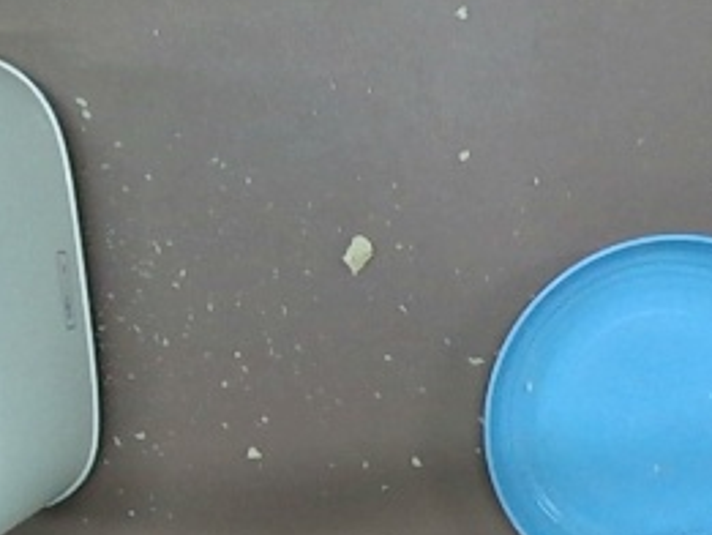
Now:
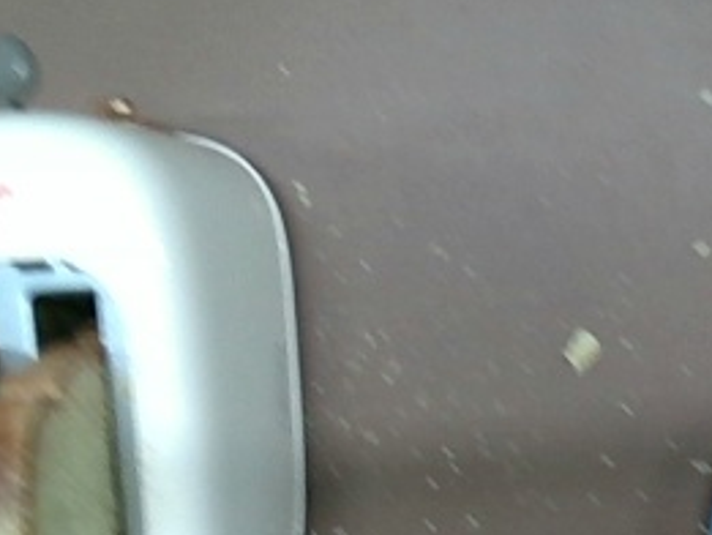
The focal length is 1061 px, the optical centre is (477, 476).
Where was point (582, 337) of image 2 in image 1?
[357, 241]
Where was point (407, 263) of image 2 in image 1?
[189, 174]
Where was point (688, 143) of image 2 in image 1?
[446, 56]
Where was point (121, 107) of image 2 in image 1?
out of view
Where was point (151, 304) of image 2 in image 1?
out of view
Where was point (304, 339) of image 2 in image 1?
[93, 249]
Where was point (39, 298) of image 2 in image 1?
out of view
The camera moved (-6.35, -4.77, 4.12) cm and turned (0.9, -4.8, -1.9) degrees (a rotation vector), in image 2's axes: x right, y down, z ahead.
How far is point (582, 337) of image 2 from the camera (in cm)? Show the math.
In image 1: (357, 241)
Lens distortion: small
With the camera's turn undone = (357, 241) rotated by (-0.9, 4.8, 1.9) degrees = (454, 257)
Disparity in x = 454 − 582 = -128 px
Pixels from centre = 454 − 477 = -23 px
Depth = (focal length × move right − pixels from centre × move ahead) ÷ disparity = (1061 × (-6.35) − (-23) × 4.12) ÷ (-128) = (-6737.35 − (-94.76)) ÷ (-128) = -6642.59 ÷ (-128) = 51.9 cm
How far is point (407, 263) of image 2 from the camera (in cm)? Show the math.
In image 1: (189, 174)
Lens distortion: small
With the camera's turn undone = (189, 174) rotated by (-0.9, 4.8, 1.9) degrees = (293, 190)
Disparity in x = 293 − 407 = -114 px
Pixels from centre = 293 − 477 = -184 px
Depth = (focal length × move right − pixels from centre × move ahead) ÷ disparity = (1061 × (-6.35) − (-184) × 4.12) ÷ (-114) = (-6737.35 − (-758.08)) ÷ (-114) = -5979.27 ÷ (-114) = 52.4 cm
